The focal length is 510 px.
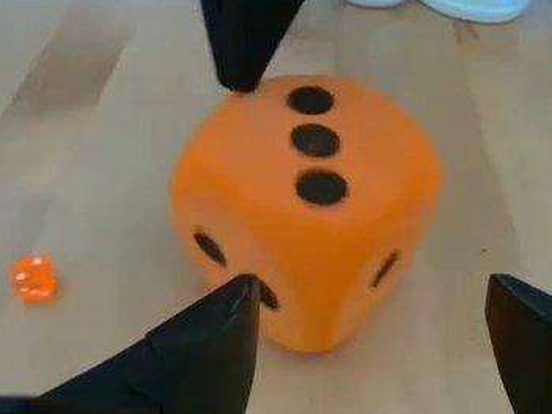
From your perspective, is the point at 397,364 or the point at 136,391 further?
the point at 397,364

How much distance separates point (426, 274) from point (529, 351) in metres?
0.173

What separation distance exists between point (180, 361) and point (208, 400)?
1.0 centimetres

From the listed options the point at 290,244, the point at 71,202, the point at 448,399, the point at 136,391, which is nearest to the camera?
the point at 136,391

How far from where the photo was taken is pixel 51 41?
1.185ft

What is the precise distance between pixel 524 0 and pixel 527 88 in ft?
0.382

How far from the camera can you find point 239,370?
90 mm

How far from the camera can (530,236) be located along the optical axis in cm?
27.4

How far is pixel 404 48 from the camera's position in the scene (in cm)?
39.1

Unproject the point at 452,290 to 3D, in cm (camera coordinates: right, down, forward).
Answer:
(8.8, 4.2, 24.8)

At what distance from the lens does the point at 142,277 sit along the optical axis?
0.243 m

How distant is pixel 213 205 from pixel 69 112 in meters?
0.184

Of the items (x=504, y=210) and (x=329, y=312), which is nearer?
(x=329, y=312)

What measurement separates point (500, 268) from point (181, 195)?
6.82 inches

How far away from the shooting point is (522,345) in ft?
0.282

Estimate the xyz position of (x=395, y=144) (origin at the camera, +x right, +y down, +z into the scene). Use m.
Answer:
(0.042, -0.022, 0.177)

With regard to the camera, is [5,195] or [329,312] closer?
[329,312]

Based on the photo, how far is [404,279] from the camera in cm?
25.0

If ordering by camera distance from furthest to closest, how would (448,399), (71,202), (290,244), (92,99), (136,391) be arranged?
1. (92,99)
2. (71,202)
3. (448,399)
4. (290,244)
5. (136,391)

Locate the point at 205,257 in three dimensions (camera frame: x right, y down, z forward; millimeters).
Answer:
(-26, 19, 195)

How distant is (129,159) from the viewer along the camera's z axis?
29.2cm

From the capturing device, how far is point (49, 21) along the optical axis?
37.7 centimetres

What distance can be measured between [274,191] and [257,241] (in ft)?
0.056
